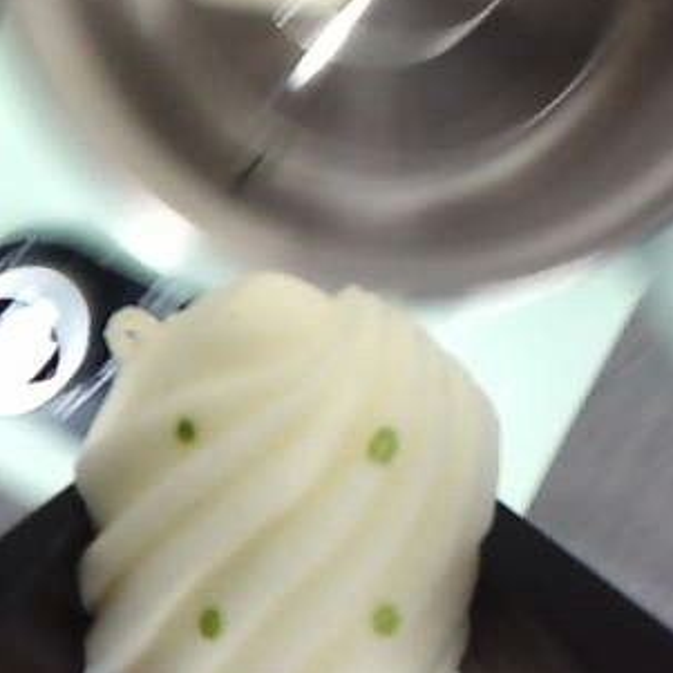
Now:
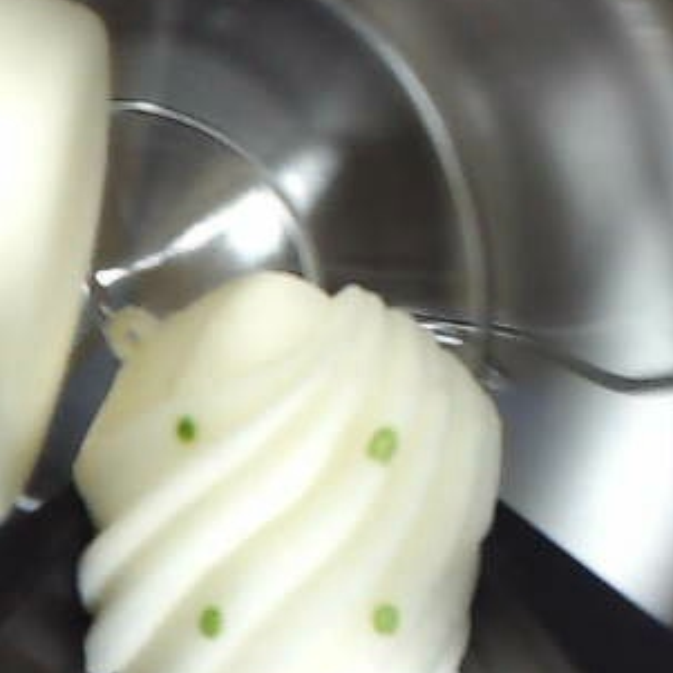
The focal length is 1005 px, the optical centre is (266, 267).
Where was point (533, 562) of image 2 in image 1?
on the gripper
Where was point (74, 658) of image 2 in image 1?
on the gripper
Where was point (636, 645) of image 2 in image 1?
on the gripper
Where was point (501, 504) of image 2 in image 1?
on the gripper
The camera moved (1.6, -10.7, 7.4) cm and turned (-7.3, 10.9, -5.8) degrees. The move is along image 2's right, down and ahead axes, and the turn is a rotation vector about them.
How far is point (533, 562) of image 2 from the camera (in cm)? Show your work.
Match in image 1: it moves with the camera, so can't triangulate
Depth by eye ≈ 9.8 cm
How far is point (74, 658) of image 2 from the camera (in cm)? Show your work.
Match in image 1: it moves with the camera, so can't triangulate
Depth by eye ≈ 10.8 cm
